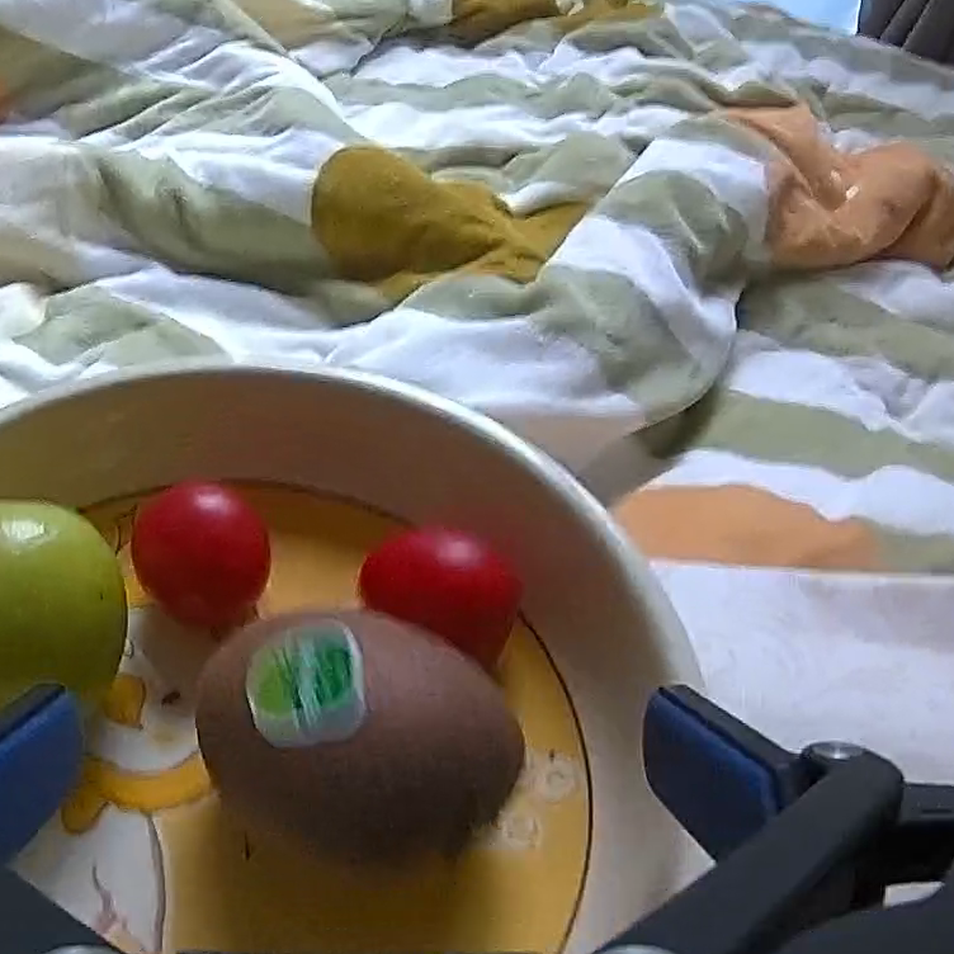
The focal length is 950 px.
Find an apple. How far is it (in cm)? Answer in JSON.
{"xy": [4, 610], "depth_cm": 16.7}
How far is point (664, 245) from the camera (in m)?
0.536
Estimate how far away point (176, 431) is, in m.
0.231
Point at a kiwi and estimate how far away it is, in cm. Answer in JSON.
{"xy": [363, 754], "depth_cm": 14.6}
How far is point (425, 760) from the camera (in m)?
0.148
